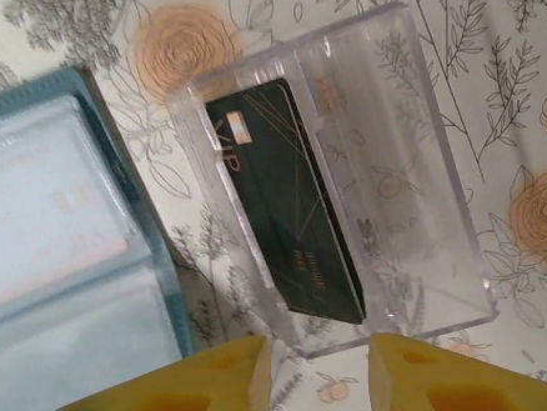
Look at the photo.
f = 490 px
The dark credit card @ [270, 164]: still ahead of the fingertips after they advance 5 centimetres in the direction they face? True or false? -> True
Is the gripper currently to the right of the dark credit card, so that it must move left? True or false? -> True
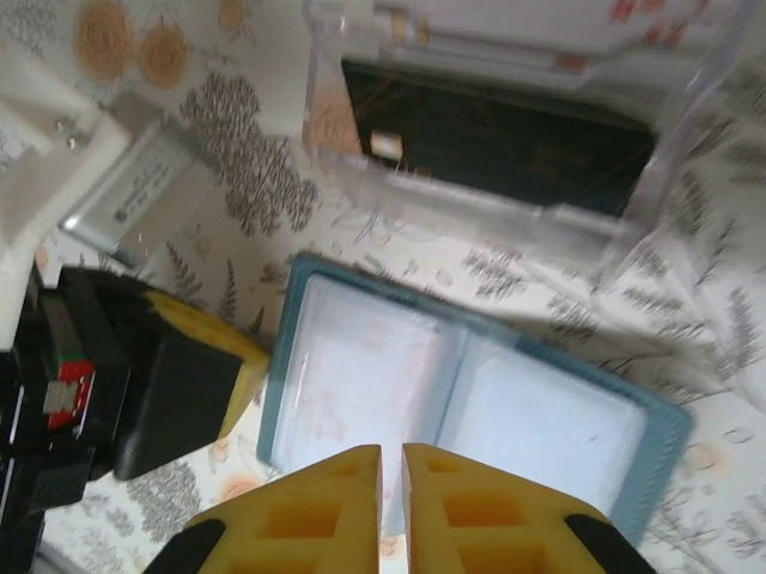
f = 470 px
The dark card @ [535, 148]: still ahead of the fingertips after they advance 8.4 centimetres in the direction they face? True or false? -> False
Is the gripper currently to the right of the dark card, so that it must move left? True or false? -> False
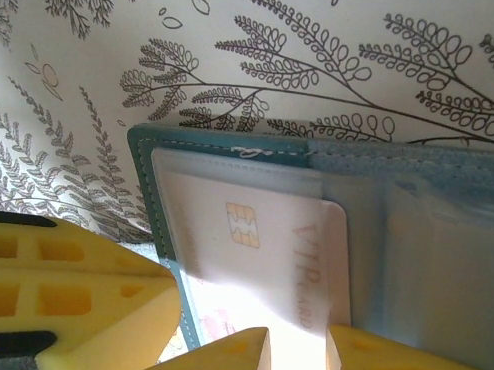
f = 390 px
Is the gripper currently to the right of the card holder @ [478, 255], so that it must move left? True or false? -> False
